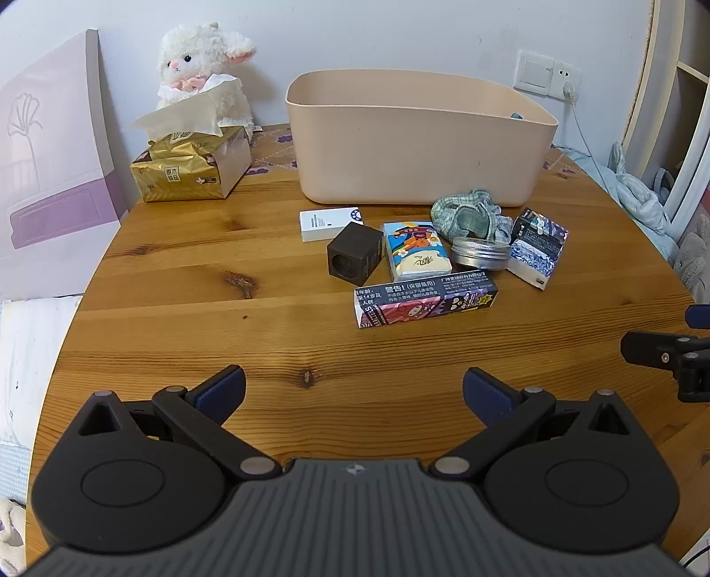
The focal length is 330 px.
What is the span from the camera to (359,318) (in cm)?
23.9

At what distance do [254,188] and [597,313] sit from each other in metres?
0.408

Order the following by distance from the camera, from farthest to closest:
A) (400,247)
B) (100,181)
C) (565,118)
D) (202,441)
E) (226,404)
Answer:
(565,118) > (100,181) > (400,247) > (226,404) > (202,441)

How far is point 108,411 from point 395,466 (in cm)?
8.1

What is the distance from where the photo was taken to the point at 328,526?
0.145ft

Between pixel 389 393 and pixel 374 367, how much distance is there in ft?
0.072

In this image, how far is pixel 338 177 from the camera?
0.317 meters

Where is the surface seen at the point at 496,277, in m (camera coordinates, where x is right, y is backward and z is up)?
(0.128, -0.284, 0.012)

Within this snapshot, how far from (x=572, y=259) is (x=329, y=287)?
0.856 feet

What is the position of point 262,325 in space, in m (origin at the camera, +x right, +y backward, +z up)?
(-0.073, -0.249, -0.027)

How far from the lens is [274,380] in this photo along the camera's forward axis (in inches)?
8.59

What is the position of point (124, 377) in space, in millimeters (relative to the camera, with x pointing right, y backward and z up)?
(-186, -211, -70)

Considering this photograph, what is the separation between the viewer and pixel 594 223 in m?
0.356

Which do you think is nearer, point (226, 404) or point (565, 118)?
point (226, 404)

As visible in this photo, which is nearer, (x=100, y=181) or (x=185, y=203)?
(x=185, y=203)

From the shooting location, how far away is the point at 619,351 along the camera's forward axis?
22.5 centimetres

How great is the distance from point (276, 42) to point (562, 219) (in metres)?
0.519

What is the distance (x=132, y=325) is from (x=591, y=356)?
399mm

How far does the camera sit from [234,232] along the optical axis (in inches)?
12.92

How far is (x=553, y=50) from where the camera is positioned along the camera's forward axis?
1.468 ft

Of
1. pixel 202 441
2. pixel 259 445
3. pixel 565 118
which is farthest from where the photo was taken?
pixel 565 118

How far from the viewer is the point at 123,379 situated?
21.0 cm

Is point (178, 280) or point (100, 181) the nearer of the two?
point (178, 280)
